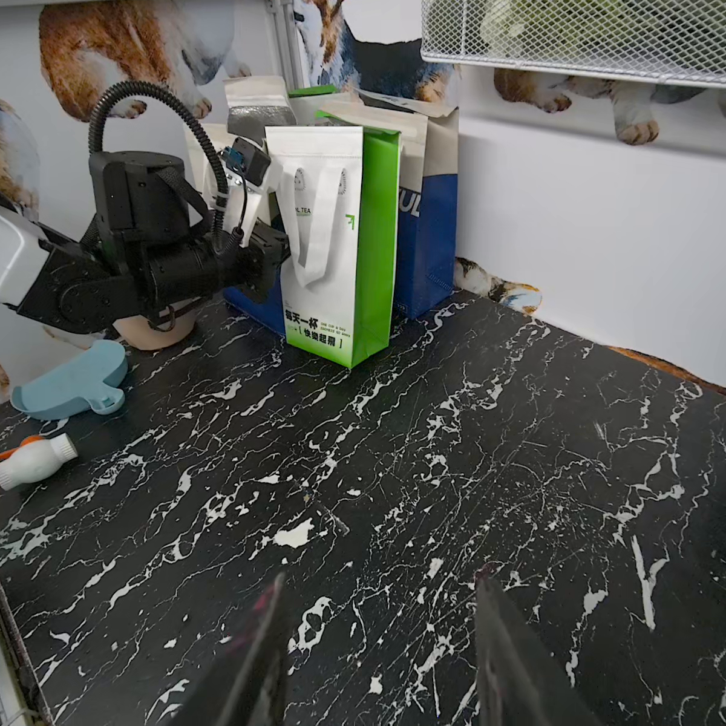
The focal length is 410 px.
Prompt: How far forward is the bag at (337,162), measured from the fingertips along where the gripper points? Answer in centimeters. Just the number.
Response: 39.5

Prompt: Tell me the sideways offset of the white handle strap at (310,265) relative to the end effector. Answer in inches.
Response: left: 3.5

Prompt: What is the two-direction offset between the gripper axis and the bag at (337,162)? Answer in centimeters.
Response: left: 5.1 / up: 7.8

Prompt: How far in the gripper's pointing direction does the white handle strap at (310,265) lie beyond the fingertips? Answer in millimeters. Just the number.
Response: 406

